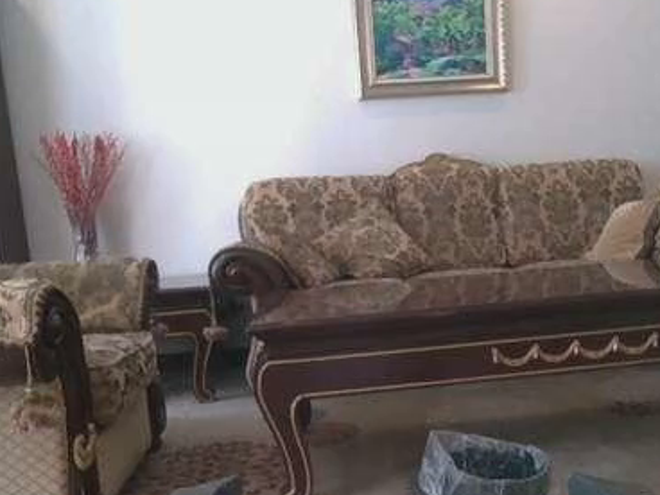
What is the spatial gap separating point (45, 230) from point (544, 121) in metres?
2.72

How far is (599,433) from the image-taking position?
219.8 centimetres

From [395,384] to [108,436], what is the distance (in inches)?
30.49

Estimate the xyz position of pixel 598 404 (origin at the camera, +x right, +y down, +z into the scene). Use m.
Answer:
(0.994, 0.580, 2.521)

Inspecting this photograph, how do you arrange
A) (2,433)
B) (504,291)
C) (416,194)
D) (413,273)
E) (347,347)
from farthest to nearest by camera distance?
(416,194)
(413,273)
(504,291)
(347,347)
(2,433)

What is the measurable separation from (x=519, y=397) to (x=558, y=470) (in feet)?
2.62

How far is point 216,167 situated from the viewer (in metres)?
3.83

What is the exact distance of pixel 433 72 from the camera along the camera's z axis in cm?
386.1

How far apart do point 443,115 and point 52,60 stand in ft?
6.66

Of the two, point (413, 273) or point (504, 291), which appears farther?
point (413, 273)

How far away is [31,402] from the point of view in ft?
4.63

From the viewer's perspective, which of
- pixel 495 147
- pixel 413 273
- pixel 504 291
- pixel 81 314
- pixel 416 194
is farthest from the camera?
pixel 495 147

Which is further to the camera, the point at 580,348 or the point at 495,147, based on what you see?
the point at 495,147

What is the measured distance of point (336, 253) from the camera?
3335 millimetres

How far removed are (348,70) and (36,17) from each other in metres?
1.59

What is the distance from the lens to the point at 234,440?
249.4 cm

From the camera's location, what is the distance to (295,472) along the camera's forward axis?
70.42 inches

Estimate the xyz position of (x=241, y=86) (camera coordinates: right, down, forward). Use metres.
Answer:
(-0.453, -0.823, 3.828)

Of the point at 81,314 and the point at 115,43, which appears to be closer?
the point at 81,314

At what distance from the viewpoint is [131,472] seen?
6.825 ft

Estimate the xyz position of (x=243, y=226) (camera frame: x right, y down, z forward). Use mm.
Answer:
(-422, -93, 3555)

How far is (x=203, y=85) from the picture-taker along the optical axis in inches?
150.33

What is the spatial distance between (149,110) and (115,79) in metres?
0.22
